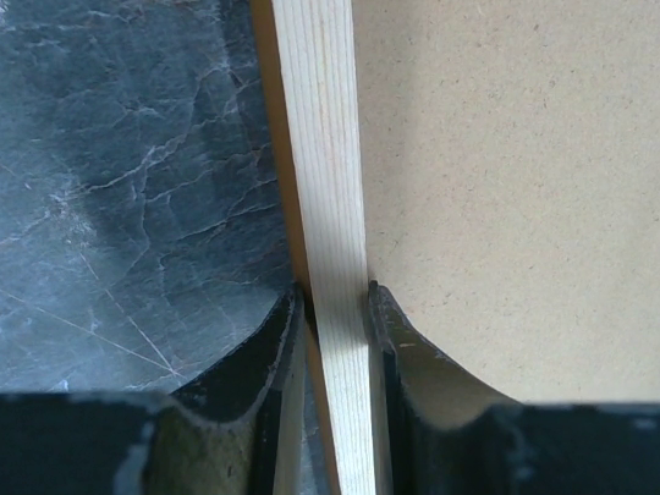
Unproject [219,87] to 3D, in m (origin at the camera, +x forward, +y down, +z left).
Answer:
(0.116, -0.035, 0.024)

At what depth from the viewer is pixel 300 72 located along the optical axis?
4.31 inches

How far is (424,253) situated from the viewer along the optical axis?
15.5 cm

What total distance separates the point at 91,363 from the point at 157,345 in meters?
0.017

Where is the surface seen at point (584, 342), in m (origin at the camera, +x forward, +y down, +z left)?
(0.212, 0.039, -0.103)

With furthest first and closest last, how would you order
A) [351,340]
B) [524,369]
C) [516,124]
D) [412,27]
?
[524,369] > [351,340] > [516,124] > [412,27]

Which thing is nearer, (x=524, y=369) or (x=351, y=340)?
(x=351, y=340)

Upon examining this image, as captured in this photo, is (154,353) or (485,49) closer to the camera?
(485,49)

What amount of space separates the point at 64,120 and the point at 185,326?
6.4cm

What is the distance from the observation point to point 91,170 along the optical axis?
0.116 m

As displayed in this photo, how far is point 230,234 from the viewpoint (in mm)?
137

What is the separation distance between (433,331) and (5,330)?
12.2 centimetres

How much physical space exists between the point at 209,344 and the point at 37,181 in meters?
0.065

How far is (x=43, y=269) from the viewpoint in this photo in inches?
4.92

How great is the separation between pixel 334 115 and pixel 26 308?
8.7cm

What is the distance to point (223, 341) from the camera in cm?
15.6

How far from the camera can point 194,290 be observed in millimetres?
143

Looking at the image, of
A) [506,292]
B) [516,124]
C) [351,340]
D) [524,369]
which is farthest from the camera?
[524,369]

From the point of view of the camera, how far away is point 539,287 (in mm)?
181

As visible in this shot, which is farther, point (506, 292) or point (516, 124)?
point (506, 292)

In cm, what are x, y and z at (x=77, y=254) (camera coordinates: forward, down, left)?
(12.6, 0.2, 5.9)

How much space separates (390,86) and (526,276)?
88mm

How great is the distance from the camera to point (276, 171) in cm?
13.2
